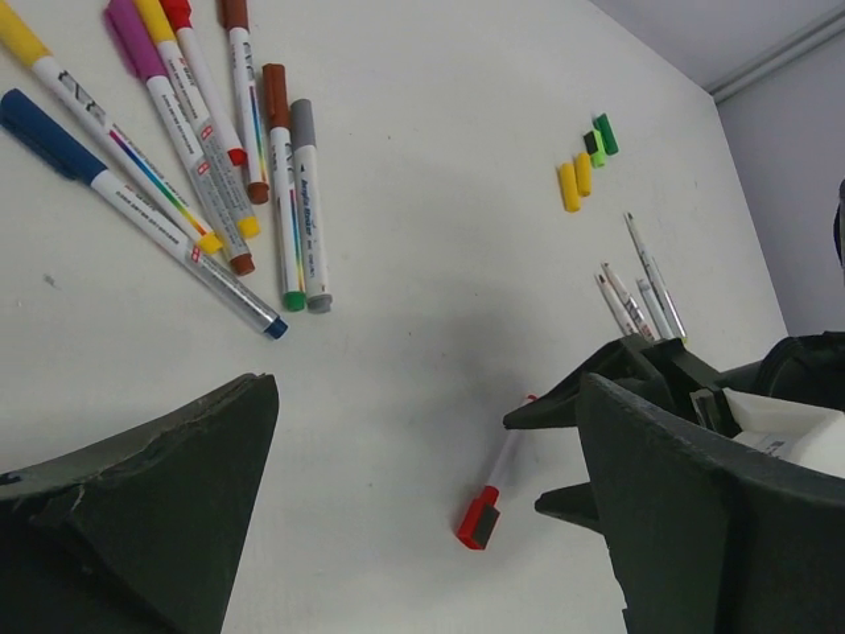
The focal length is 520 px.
[INFO] Euclidean distance to the yellow pen cap at 582,164 from fingertips: 375 mm
[INFO] TCP lateral offset to the red cap at 482,514: 31 mm right
[INFO] the red cap at 482,514 range from camera: 276 mm
